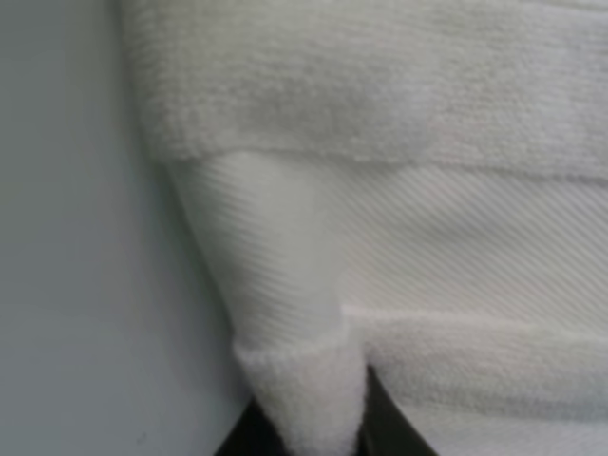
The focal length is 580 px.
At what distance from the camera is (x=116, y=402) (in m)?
0.112

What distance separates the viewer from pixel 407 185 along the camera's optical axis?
9.9 cm

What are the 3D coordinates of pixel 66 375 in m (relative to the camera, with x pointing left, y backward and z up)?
(0.045, -0.110, -0.028)

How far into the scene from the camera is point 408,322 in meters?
0.105

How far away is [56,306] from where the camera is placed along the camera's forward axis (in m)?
0.106

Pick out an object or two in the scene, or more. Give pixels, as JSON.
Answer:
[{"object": "woven band", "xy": [456, 247]}]

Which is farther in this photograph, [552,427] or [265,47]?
[552,427]

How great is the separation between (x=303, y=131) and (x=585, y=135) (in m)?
0.048

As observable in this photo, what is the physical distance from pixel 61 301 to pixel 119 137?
33mm

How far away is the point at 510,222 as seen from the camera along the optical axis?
0.336ft

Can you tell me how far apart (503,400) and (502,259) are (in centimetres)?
2.6

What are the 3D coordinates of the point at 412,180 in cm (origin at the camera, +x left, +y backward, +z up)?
(-1.8, -9.8, 0.8)

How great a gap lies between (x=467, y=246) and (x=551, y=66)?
0.109ft

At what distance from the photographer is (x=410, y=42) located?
9.4 centimetres

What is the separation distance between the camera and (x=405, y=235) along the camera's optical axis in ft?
0.335

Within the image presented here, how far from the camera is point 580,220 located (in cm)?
10.3
